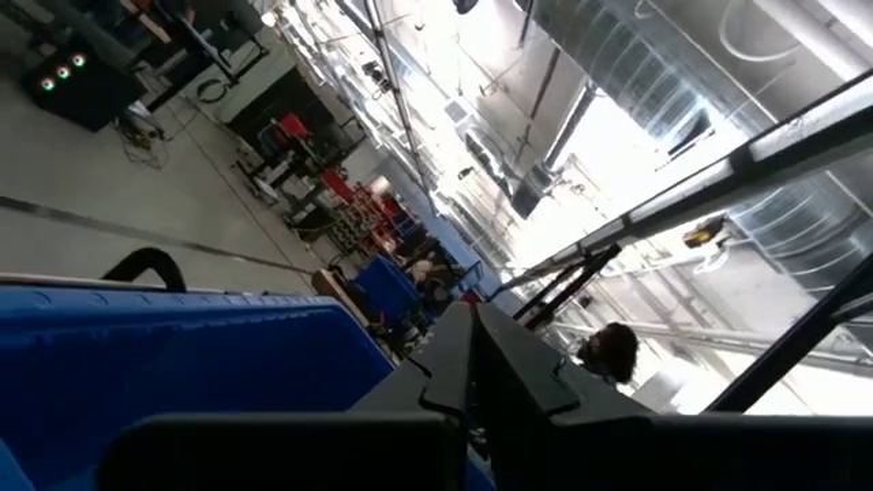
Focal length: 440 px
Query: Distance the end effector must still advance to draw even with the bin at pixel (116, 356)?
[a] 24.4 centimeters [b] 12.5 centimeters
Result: [b]
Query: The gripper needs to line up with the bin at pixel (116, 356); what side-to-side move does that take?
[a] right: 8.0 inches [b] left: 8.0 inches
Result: [b]
